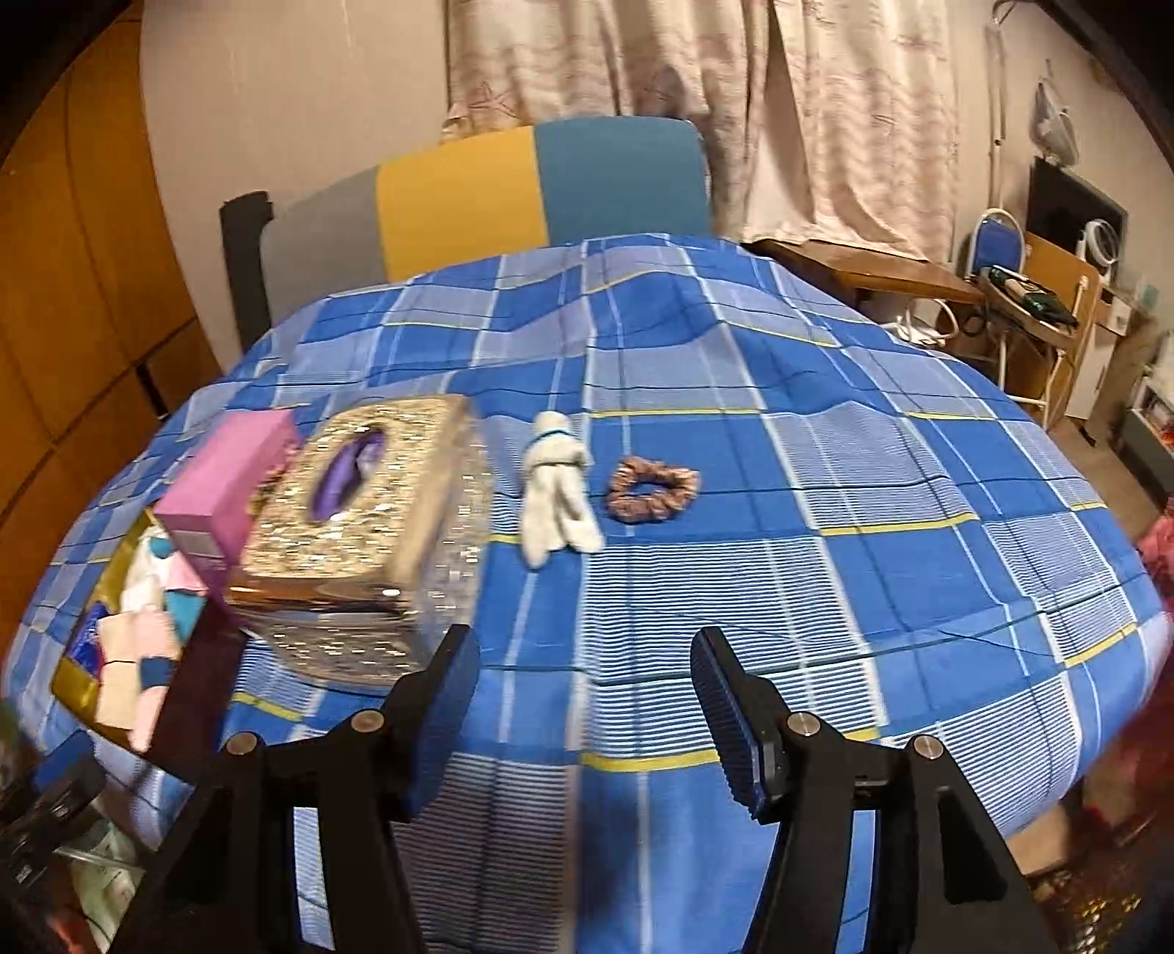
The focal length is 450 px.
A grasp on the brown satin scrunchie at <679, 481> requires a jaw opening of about 2.3 inches.
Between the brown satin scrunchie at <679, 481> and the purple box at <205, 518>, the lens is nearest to the purple box.
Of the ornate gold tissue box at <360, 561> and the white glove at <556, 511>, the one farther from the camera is the white glove.
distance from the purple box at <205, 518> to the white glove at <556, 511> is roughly 8.7 inches
